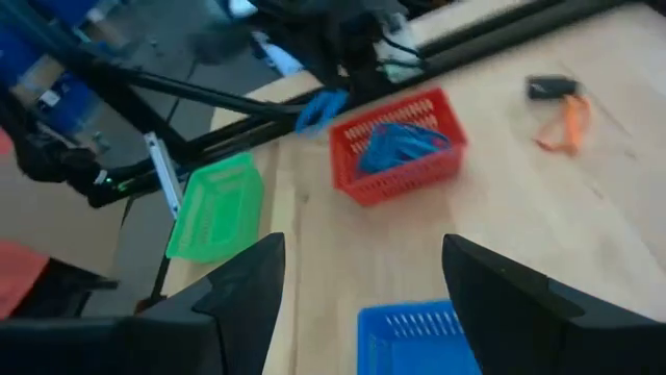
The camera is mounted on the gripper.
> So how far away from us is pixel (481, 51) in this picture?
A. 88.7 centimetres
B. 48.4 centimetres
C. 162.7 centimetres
B
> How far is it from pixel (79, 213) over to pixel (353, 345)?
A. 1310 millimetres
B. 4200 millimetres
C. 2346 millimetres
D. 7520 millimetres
C
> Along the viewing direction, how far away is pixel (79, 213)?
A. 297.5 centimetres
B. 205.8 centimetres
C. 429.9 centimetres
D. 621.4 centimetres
B
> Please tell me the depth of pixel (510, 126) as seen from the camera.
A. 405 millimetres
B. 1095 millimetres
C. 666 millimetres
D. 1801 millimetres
A
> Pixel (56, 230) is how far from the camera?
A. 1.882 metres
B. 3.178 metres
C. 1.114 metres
A
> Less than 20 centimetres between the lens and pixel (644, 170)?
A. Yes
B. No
B
